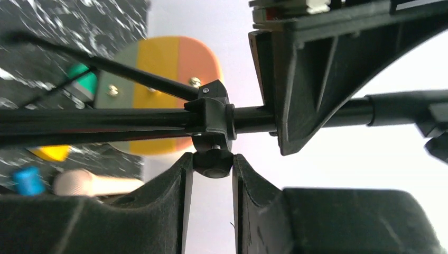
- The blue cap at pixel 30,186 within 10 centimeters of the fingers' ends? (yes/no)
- no
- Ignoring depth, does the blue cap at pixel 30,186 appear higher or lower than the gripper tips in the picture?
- lower
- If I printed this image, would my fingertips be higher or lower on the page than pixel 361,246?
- higher
